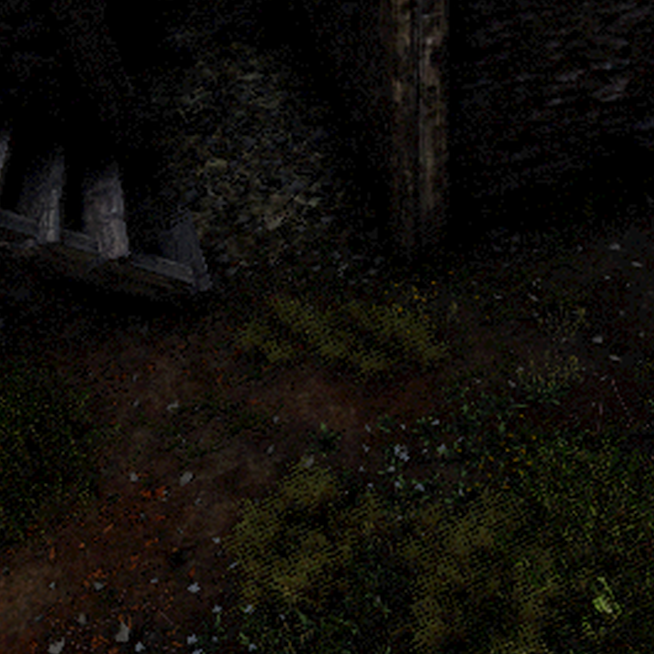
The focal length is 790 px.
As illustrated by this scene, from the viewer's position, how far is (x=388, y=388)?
624 centimetres

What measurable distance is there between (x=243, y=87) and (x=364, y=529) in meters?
6.53

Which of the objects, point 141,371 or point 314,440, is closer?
point 314,440

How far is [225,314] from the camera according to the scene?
23.5ft

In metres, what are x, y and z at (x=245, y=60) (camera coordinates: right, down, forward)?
(-1.05, -3.52, 10.36)

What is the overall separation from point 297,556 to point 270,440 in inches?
49.4

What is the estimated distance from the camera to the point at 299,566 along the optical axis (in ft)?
15.8

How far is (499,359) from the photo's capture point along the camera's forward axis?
20.6 ft

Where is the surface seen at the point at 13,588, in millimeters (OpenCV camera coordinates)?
(-2012, 1683, 5285)

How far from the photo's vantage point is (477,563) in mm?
4794

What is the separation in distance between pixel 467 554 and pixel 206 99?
23.2ft

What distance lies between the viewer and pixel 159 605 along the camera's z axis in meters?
5.01

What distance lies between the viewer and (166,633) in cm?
483

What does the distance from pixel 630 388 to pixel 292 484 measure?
262 cm

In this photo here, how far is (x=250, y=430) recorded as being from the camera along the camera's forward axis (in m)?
6.12

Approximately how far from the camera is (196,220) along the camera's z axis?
8.18m

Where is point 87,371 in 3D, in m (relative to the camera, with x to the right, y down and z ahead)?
(-2.03, 0.37, 6.89)

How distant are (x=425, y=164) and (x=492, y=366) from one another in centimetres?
185

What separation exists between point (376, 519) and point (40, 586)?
222 centimetres
